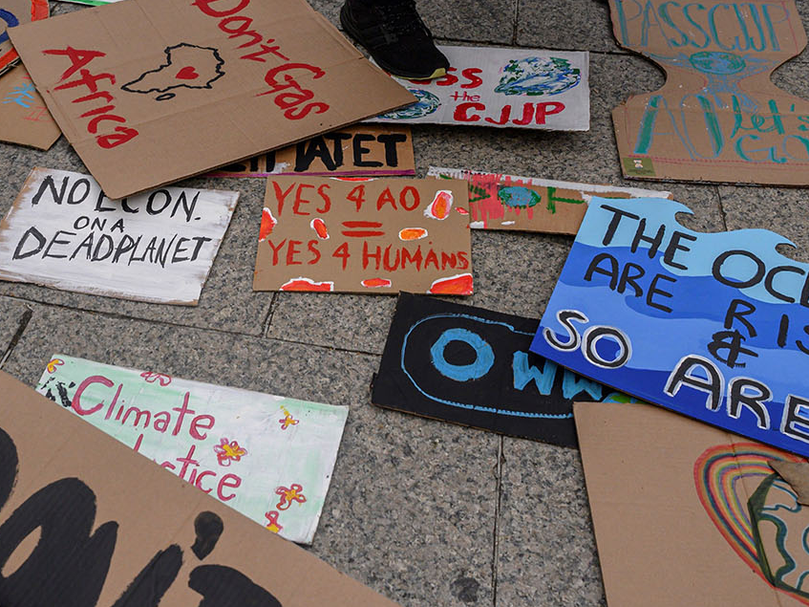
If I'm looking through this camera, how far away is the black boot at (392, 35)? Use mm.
1842mm
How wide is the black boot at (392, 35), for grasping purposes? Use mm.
115mm
